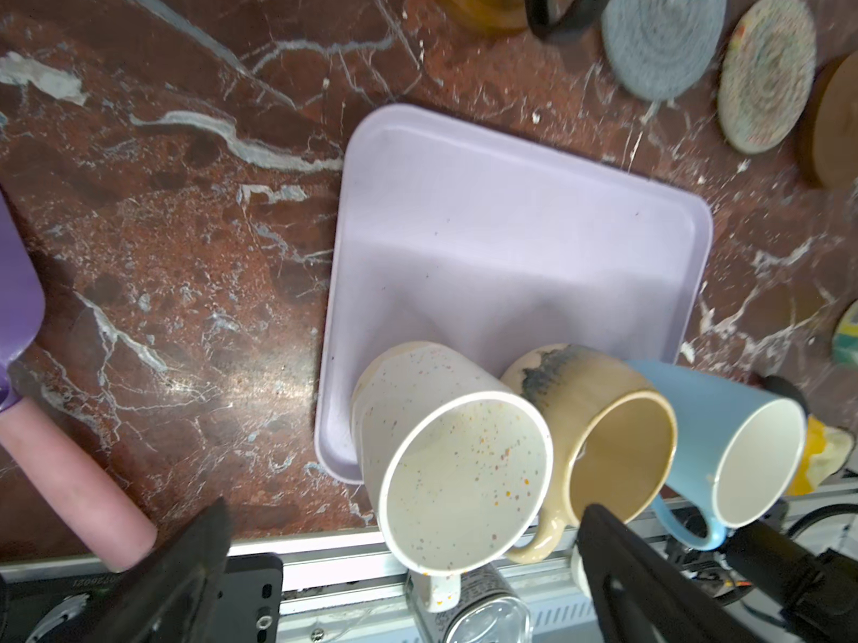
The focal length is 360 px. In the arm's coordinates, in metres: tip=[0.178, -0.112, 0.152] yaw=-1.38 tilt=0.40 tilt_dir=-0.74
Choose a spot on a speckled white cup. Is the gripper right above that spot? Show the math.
Speckled white cup: at (471, 474)
Spot straight below the gripper: (326, 358)
Offset right in the image ≈ 0.073 m
Offset up in the image ≈ -0.059 m
Image right, in the arm's axes = (cos(yaw), sin(yaw)) = (cos(-1.38), sin(-1.38)) = (0.190, -0.982)
Image up, in the arm's axes = (-sin(yaw), cos(yaw)) = (0.982, 0.190)
Move = offset right × image right + offset up × image up = 0.073 × (0.190, -0.982) + (-0.059) × (0.982, 0.190) = (-0.044, -0.083) m
Target = tip + move = (0.178, -0.112) + (-0.044, -0.083) = (0.134, -0.195) m
Distance to move = √((-0.044)² + (-0.083)²) = 0.094 m
Lined up (within 0.02 m)? 0.094 ≥ 0.02, so no
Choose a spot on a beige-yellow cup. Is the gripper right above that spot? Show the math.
Beige-yellow cup: at (614, 391)
Spot straight below the gripper: (326, 358)
Offset right in the image ≈ 0.143 m
Offset up in the image ≈ -0.009 m
Image right, in the arm's axes = (cos(yaw), sin(yaw)) = (cos(-1.38), sin(-1.38)) = (0.190, -0.982)
Image up, in the arm's axes = (-sin(yaw), cos(yaw)) = (0.982, 0.190)
Move = offset right × image right + offset up × image up = 0.143 × (0.190, -0.982) + (-0.009) × (0.982, 0.190) = (0.018, -0.142) m
Target = tip + move = (0.178, -0.112) + (0.018, -0.142) = (0.196, -0.254) m
Distance to move = √(0.018² + (-0.142)²) = 0.143 m
Lined up (within 0.02 m)? 0.143 ≥ 0.02, so no
